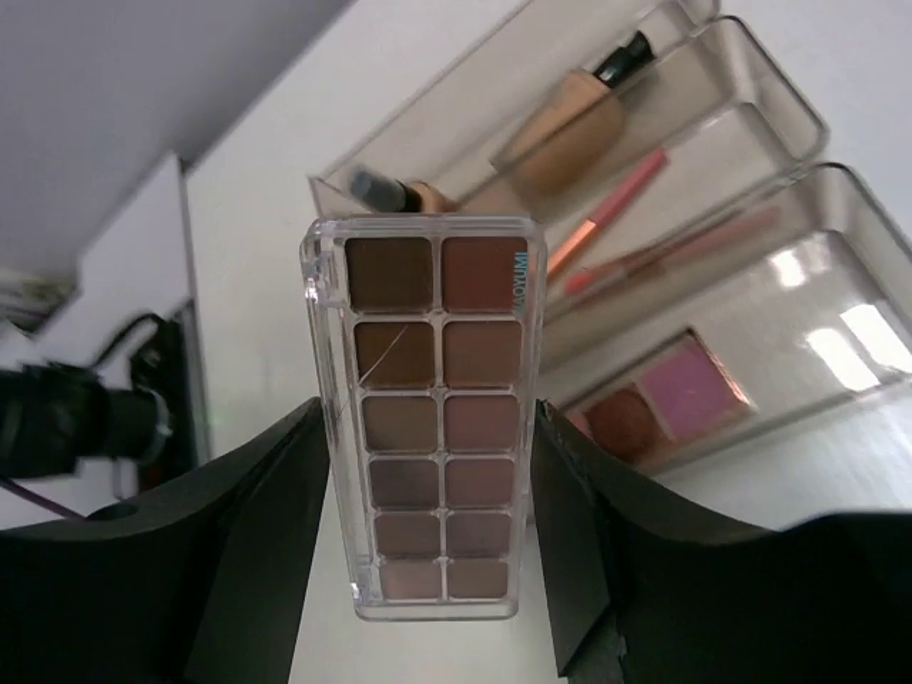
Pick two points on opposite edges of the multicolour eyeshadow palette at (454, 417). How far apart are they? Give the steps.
Physical size ≈ 4.9 cm
Endpoints: (327, 417), (532, 417)
Apparent size = 532 - 327 = 205 px
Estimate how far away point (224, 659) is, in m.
0.08
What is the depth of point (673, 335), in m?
0.27
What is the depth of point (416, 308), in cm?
12.1
